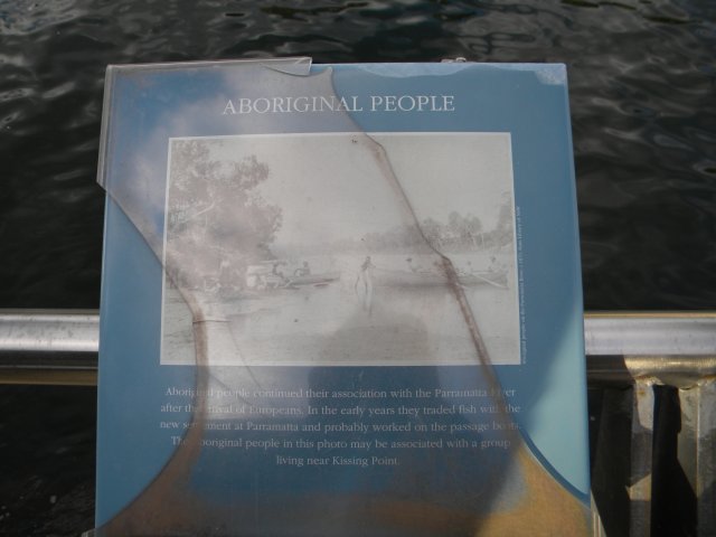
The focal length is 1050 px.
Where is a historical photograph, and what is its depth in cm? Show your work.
Position in the image: (342, 250)
Endpoints: (165, 250), (514, 250)
Span in pixels = 514 - 165 = 349 px
Real span ~ 27.0 cm
Depth = focal length * real span / span in pixels = 1050 * 27.0 / 349 = 81.2 cm
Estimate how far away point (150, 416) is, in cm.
80.9
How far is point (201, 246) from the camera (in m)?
0.819
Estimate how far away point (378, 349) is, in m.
0.809
